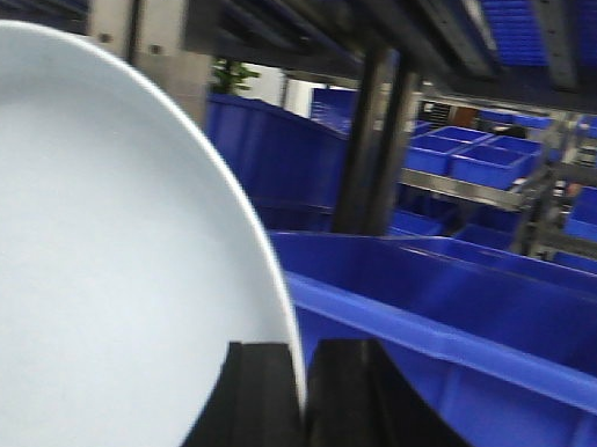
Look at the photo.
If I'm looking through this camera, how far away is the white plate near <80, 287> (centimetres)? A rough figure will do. approximately 17 cm
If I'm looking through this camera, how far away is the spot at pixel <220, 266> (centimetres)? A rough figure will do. approximately 15 cm
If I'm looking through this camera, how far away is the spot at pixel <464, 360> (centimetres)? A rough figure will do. approximately 33 cm
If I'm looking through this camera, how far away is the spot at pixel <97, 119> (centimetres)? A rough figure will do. approximately 16 cm
